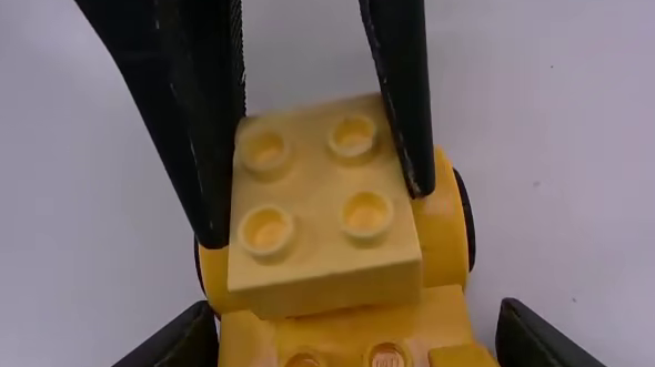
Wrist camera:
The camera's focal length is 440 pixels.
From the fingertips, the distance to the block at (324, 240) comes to 3.0 centimeters.
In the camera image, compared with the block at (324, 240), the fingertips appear lower.
